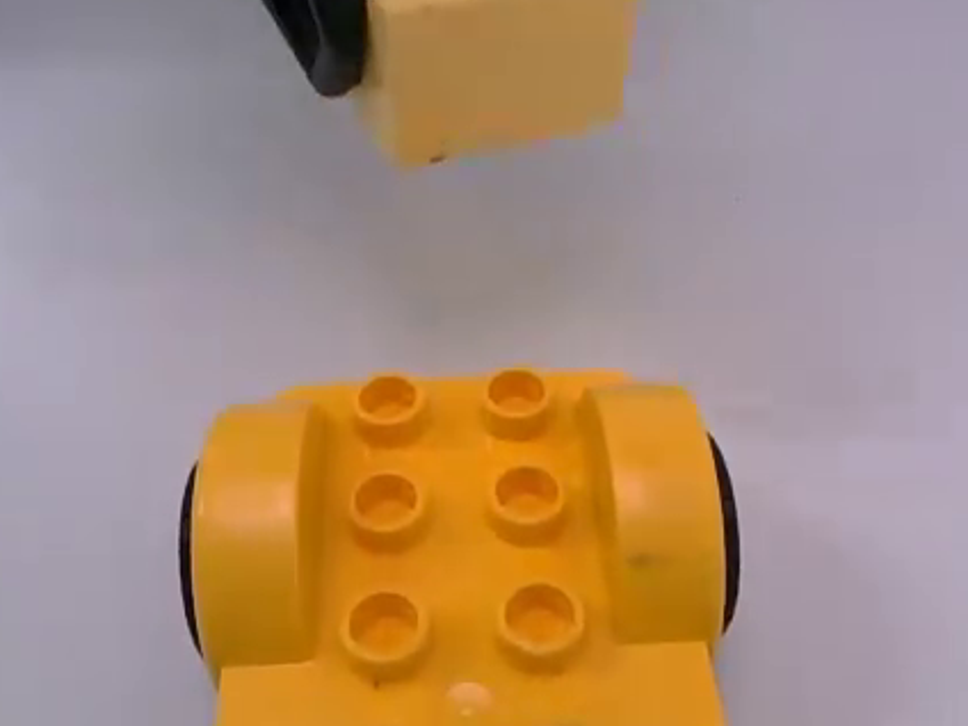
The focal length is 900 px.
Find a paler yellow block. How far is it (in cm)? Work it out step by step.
Position in the image: (501, 26)
Edge pixels: (370, 46), (628, 46)
Size in the image = 628 - 370 = 258 px
True size ~ 3.3 cm
Depth = focal length * true size / size in the image = 900 * 3.3 / 258 = 11.5 cm
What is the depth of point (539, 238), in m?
0.171
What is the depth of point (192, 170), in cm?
18.9
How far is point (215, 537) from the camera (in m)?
0.094
